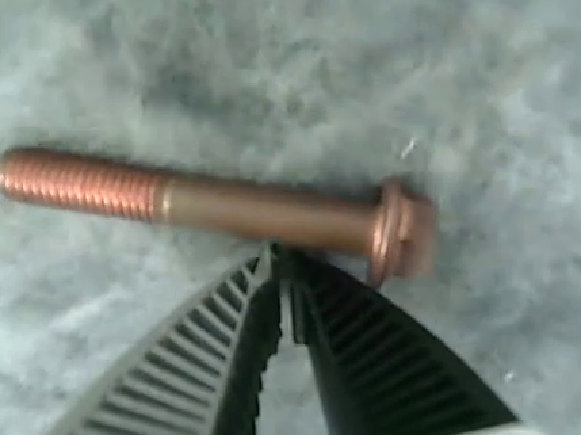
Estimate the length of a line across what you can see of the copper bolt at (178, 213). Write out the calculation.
Real size: about 8.0 cm
Endpoints: (15, 199), (435, 235)
Size in pixels = sqrt((435 - 15)^2 + (235 - 199)^2) = 422 px
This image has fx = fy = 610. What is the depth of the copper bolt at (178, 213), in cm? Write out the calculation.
Distance = focal length * real size / size in pixels = 610 * 8.0 / 422 = 11.6 cm
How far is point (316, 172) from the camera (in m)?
0.12
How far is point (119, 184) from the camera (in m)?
0.11
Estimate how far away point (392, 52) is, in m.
0.11
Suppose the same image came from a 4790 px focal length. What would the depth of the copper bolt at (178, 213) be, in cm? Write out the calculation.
Distance = focal length * real size / size in pixels = 4790 * 8.0 / 422 = 90.8 cm
